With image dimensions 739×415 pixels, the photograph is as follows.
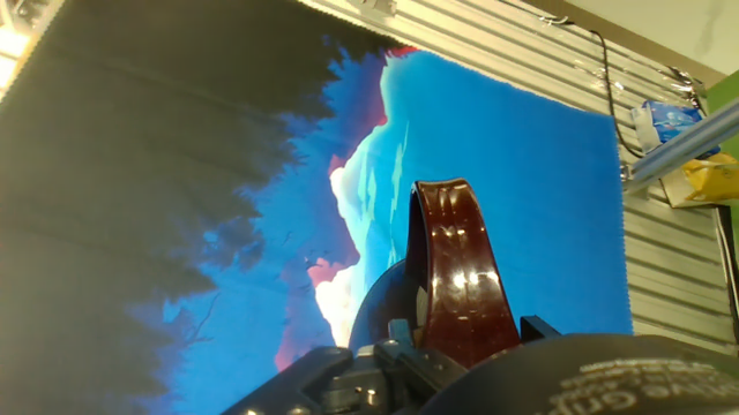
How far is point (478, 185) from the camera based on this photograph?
0.744 meters

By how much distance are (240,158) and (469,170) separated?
32.1 cm

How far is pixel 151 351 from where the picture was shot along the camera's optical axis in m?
0.503

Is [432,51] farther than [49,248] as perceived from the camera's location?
Yes

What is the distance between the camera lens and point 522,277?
70.1 centimetres

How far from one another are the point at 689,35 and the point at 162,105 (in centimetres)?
137.1

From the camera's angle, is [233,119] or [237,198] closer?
[237,198]

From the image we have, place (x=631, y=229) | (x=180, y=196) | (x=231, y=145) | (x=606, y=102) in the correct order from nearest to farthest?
(x=180, y=196), (x=231, y=145), (x=631, y=229), (x=606, y=102)

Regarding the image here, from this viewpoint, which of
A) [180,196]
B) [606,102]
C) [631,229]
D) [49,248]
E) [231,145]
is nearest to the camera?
[49,248]

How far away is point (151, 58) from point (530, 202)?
54.6 centimetres

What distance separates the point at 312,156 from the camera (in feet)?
2.182

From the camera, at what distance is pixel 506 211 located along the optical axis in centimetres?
74.2

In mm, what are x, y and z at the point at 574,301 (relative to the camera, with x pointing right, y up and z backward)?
(269, -125, -713)

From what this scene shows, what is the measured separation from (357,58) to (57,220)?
0.446 m

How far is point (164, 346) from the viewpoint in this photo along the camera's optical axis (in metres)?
0.509

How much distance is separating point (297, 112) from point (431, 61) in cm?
25.5

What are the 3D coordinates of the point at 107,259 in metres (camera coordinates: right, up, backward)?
(-0.269, -0.050, -0.525)

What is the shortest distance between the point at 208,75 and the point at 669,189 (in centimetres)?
74.0

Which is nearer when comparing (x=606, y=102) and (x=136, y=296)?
(x=136, y=296)

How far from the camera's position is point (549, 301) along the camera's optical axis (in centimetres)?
69.8

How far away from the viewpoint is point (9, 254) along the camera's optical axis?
49.5 cm

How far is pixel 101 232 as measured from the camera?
1.753 feet

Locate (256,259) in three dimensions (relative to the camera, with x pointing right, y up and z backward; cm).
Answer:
(-13.3, -5.6, -57.8)
